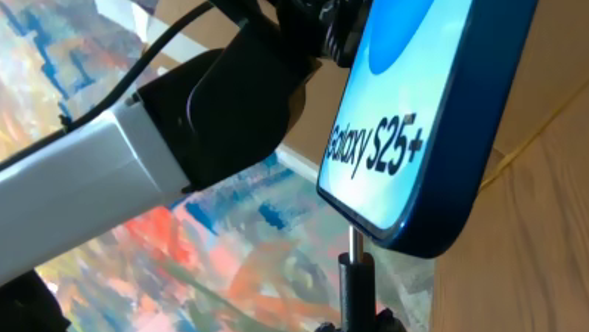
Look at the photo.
Work out how far the charger seen at column 352, row 282 is from the camera's viewpoint. Give it in centimeters.
8.8 centimeters.
The spot at pixel column 356, row 16 is how far from the camera, in centimeters?
17.8 centimeters.
Which is nearer to us in this shot, the spot at pixel column 490, row 236 or the spot at pixel column 123, row 135?
The spot at pixel column 123, row 135.
ok so the spot at pixel column 109, row 319 and the spot at pixel column 524, row 8, which one is further away from the camera in this shot
The spot at pixel column 109, row 319.
